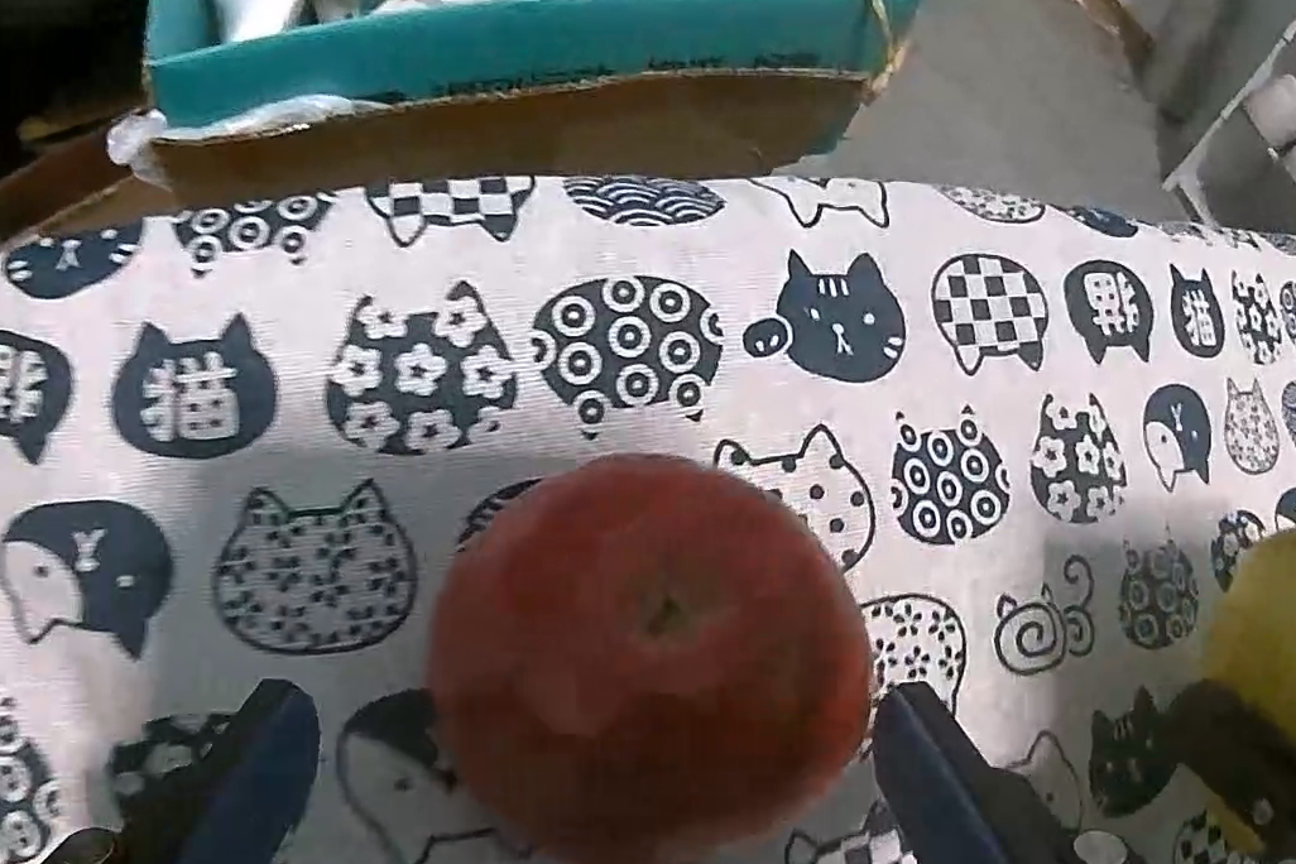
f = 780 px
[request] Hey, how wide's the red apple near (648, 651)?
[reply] 66 millimeters.
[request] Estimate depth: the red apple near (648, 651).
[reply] 101 millimeters.
